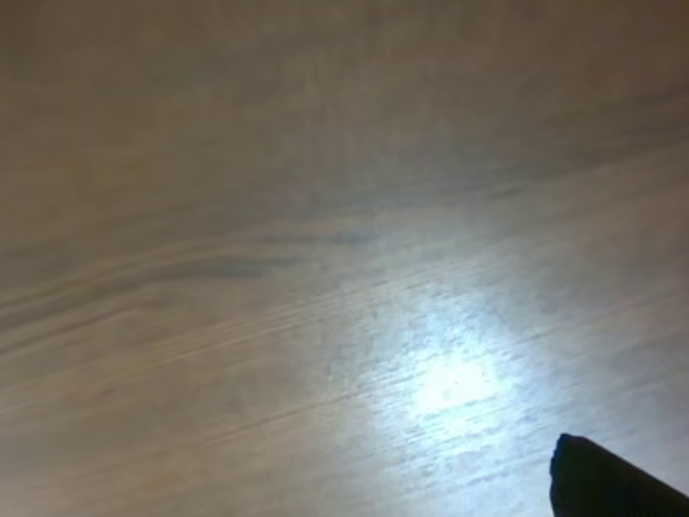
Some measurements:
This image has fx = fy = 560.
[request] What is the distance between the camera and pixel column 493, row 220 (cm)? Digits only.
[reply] 27.3
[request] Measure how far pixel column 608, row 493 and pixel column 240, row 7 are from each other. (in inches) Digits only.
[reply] 7.9
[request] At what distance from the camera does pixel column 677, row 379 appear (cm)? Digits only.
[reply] 33.1
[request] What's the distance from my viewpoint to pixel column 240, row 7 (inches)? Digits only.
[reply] 8.5
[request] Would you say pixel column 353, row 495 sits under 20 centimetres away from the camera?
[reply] no
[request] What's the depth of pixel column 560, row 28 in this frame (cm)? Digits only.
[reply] 25.6
